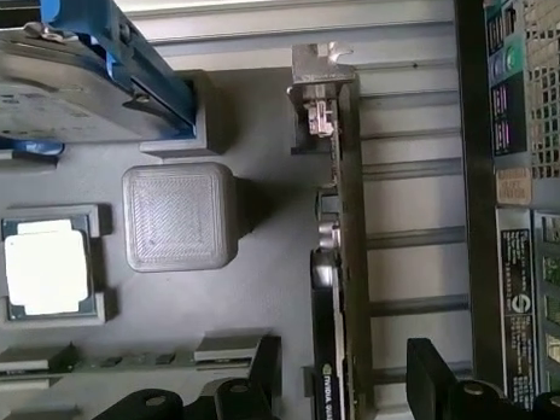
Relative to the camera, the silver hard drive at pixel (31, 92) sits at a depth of 0.160 meters.
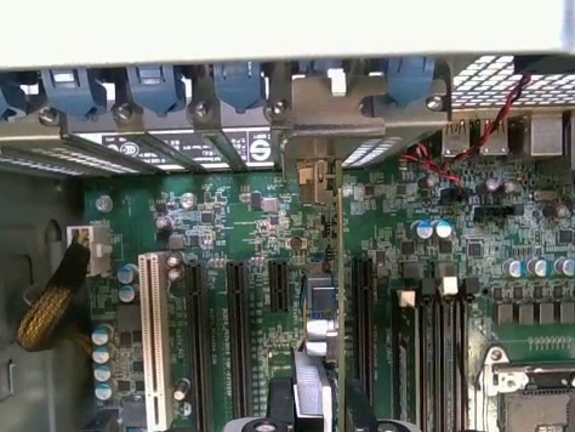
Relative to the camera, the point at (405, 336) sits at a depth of 0.235 meters.
